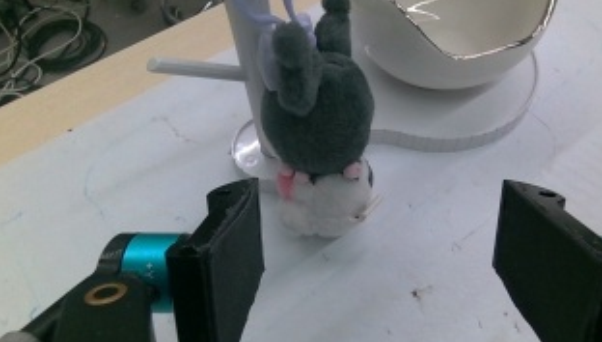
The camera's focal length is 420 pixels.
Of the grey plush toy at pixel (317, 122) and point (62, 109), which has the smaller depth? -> The grey plush toy at pixel (317, 122).
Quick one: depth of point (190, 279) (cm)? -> Roughly 7.3 centimeters.
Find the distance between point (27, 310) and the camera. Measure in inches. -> Roughly 9.8 inches.
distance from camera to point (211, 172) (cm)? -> Roughly 29.1 centimeters.
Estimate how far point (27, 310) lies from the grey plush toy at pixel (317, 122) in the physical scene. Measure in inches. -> Roughly 7.8 inches.
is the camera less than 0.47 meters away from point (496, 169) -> Yes.
